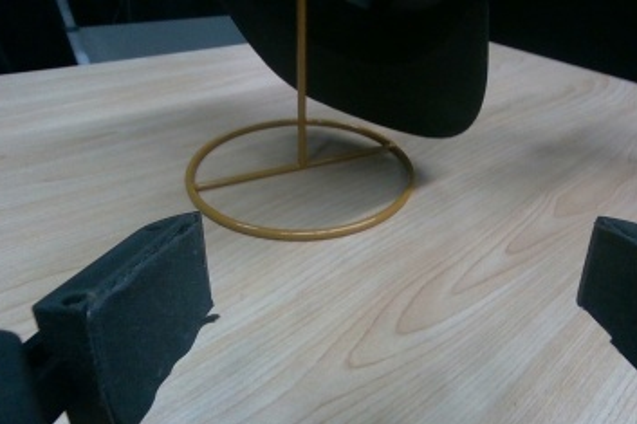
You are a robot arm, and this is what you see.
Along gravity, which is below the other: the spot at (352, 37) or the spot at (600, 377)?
the spot at (600, 377)
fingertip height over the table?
0.075 m
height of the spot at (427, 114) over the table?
0.054 m
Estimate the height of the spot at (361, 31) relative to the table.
0.093 m
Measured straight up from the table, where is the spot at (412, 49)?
0.093 m
